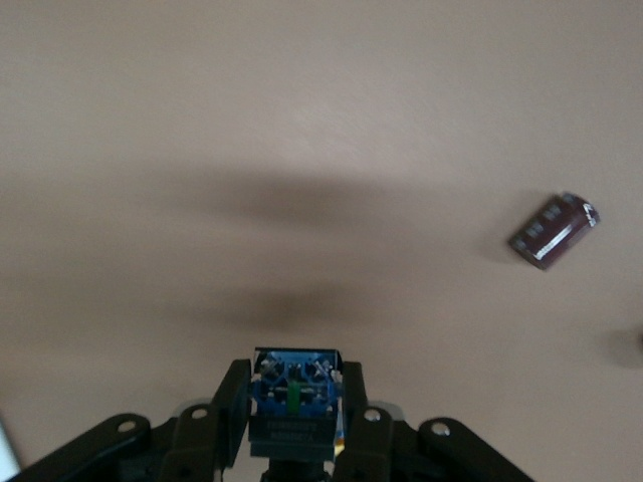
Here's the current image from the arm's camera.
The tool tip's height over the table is 139 millimeters.
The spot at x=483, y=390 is 0 millimeters above the table.
